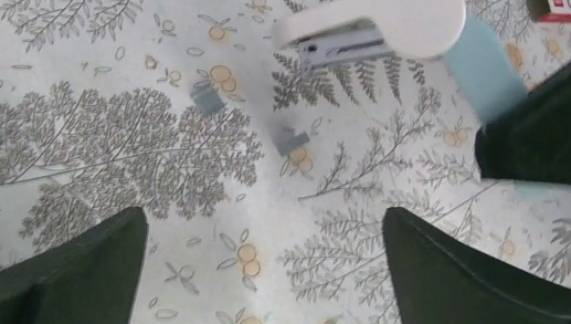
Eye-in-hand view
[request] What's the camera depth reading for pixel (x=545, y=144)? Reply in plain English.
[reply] The distance between the lens and pixel (x=545, y=144) is 13.2 centimetres.
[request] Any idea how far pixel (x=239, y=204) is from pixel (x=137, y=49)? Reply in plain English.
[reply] Straight-line distance, pixel (x=239, y=204) to pixel (x=137, y=49): 9.6 centimetres.
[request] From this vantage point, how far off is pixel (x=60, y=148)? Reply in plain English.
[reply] In camera coordinates, pixel (x=60, y=148) has a depth of 22.0 centimetres.
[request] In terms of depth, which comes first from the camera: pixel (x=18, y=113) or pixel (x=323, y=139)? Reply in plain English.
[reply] Looking at pixel (x=18, y=113) and pixel (x=323, y=139), what sits nearer the lens is pixel (x=18, y=113).
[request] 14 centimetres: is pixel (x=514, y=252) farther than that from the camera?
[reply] Yes
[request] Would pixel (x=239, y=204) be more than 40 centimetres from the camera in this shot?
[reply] No
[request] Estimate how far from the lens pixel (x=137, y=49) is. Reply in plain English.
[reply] In camera coordinates, pixel (x=137, y=49) has a depth of 24.2 centimetres.
